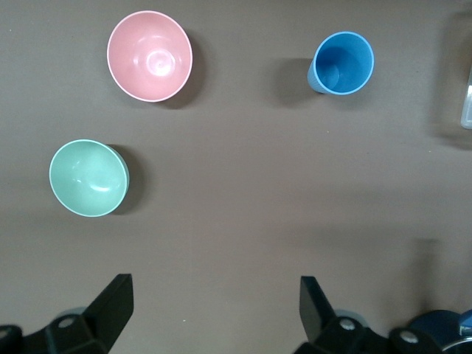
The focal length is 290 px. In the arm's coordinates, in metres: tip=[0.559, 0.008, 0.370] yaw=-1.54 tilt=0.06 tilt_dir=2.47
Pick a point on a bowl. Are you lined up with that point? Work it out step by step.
Bowl: at (150, 57)
Spot straight below the gripper: (237, 178)
Offset right in the image: about -0.146 m
Offset up in the image: about 0.214 m
Image right, in the arm's axes = (cos(yaw), sin(yaw)) = (cos(-1.54), sin(-1.54)) = (0.031, -1.000)
Image up, in the arm's axes = (-sin(yaw), cos(yaw)) = (1.000, 0.031)
Move = offset right * image right + offset up * image up = -0.146 * (0.031, -1.000) + 0.214 * (1.000, 0.031) = (0.209, 0.153) m
Goal = tip + move = (0.559, 0.008) + (0.209, 0.153) = (0.768, 0.161) m
Length of the move = sqrt(0.209^2 + 0.153^2) = 0.259 m
Lined up (within 0.02 m)? 0.259 >= 0.02, so no
